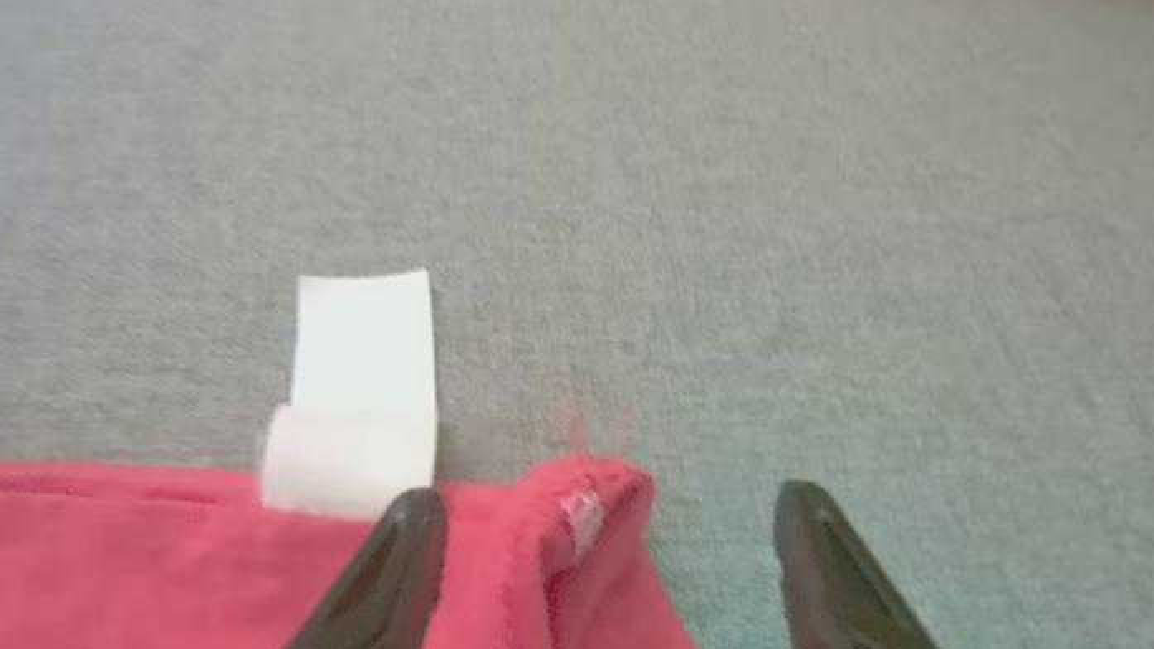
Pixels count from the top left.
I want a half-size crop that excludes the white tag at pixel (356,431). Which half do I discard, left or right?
left

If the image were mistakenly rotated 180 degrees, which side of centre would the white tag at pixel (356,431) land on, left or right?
right

